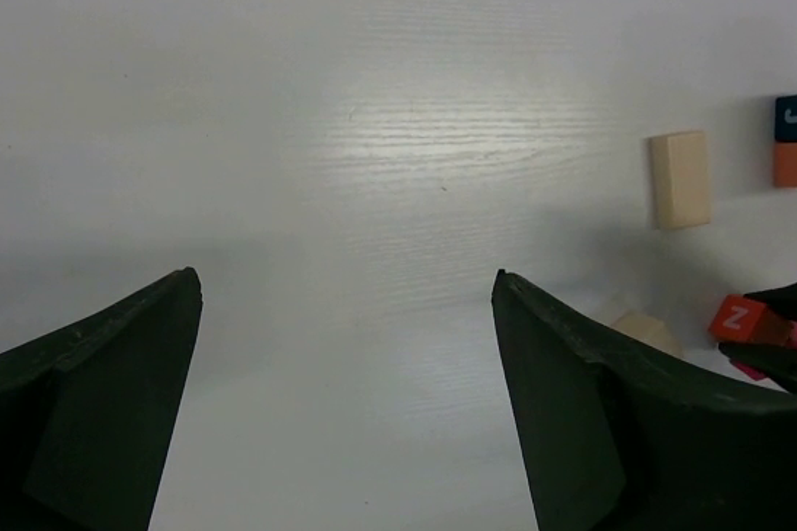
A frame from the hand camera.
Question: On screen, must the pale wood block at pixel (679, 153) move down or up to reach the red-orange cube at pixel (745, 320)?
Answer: down

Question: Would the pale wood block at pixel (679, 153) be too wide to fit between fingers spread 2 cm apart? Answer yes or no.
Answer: Yes.

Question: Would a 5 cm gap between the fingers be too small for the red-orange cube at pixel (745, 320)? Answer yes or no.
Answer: No.

